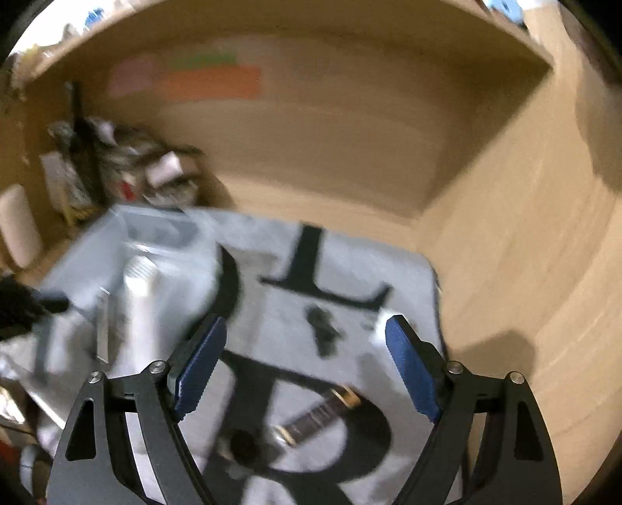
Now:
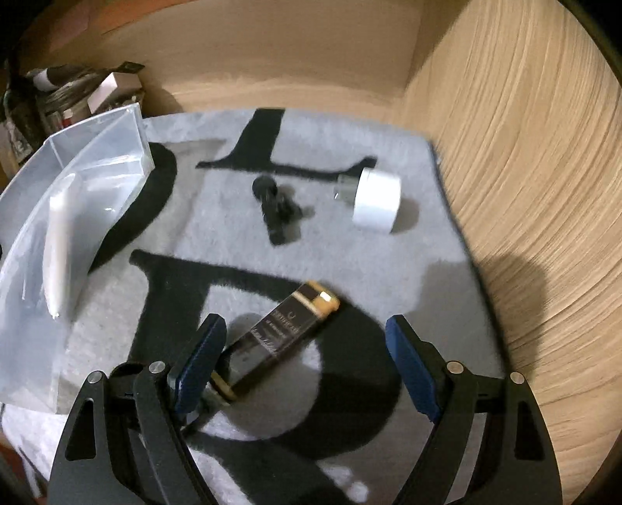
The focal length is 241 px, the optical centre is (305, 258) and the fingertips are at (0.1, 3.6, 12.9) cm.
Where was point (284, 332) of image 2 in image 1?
[325, 411]
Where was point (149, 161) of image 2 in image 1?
[219, 266]
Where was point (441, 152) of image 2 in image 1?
[444, 282]
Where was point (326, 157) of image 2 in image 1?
[356, 284]
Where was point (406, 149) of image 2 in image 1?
[416, 278]
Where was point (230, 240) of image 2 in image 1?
[289, 350]
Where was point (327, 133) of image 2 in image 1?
[357, 259]
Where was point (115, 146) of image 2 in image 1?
[185, 242]
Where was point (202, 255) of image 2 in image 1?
[271, 358]
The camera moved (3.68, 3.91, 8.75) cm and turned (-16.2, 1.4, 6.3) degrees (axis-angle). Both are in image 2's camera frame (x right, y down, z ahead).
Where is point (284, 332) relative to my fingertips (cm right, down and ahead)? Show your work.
Same point in image 1: (325, 411)
Lens distortion: too large to triangulate
Depth ≈ 11.3 cm
Right of the camera = (x - centre x) × depth / focal length = (284 - 305) × 11.3 / 241 = -1.0 cm
Down from the camera = (y - centre y) × depth / focal length = (332 - 258) × 11.3 / 241 = 3.5 cm
From the fingertips = (right, down, depth) - fingertips = (-1.0, 3.5, 11.3) - (0.1, 3.6, 12.9) = (-1.1, -0.1, -1.6) cm
Is that point where the fingertips would close? yes
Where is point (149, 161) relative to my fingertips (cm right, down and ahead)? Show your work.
Same point in image 1: (219, 266)
Lens distortion: too large to triangulate
Depth ≈ 19.5 cm
Right of the camera ≈ -16.0 cm
Down from the camera ≈ -10.0 cm
From the fingertips = (right, down, depth) - fingertips = (-16.0, -10.0, 19.5) - (0.1, 3.6, 12.9) = (-16.1, -13.6, 6.6) cm
Is that point where the fingertips would close? no
